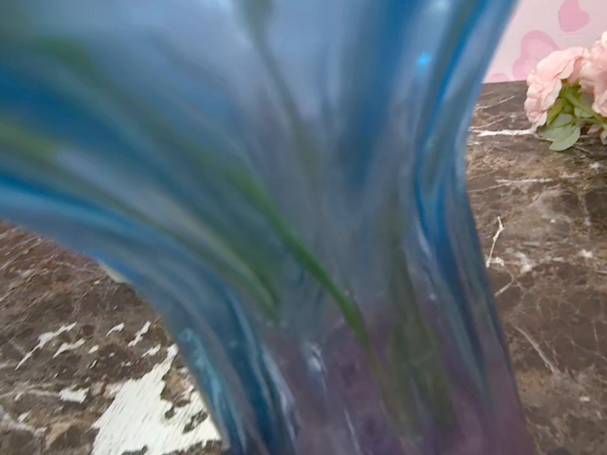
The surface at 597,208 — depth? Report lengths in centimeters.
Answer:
Approximately 26.6 cm.
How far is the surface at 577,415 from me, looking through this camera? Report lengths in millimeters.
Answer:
Approximately 173 mm.
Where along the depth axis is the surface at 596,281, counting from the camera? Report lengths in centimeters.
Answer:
Approximately 22.3 cm.
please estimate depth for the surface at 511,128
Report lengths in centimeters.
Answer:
Approximately 38.0 cm.
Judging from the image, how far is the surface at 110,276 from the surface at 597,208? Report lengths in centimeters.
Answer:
Approximately 41.4 cm.
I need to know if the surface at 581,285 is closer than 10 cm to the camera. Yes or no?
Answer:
No.
